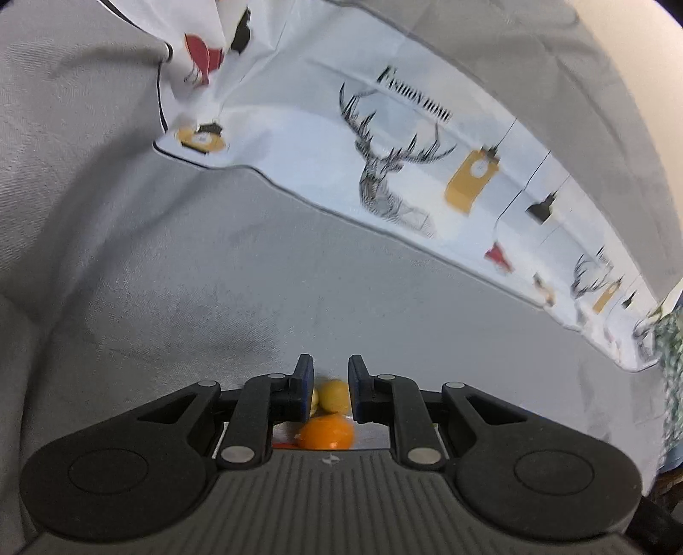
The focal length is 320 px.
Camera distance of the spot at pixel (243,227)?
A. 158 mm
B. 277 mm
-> B
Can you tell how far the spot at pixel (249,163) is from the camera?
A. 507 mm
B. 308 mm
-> B
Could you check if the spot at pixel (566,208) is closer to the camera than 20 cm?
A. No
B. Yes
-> A
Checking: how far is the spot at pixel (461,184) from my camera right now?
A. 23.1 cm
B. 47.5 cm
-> B
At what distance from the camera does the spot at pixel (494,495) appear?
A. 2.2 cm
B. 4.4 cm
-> B
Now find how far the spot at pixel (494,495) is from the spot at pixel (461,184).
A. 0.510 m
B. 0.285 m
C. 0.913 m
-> A
